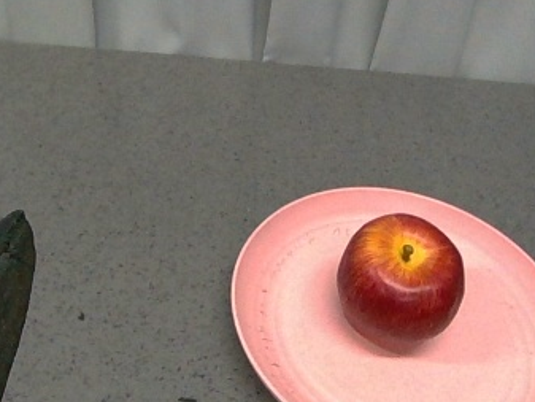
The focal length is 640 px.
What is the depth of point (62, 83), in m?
0.690
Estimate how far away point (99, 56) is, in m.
0.749
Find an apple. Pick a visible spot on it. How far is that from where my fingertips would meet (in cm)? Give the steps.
Where the fingertips would meet: at (298, 234), depth ≈ 10.2 cm
Apple: at (402, 267), depth ≈ 38.7 cm
Ahead = object depth − fingertip depth = 38.7 − 10.2 = 28.5 cm
Right of the fingertips ≈ 9.3 cm
Down from the fingertips ≈ 7.2 cm
Total distance = √(ahead² + right² + down²) = √(28.5² + 9.3² + 7.2²) = 30.8 cm
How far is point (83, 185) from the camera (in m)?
0.548
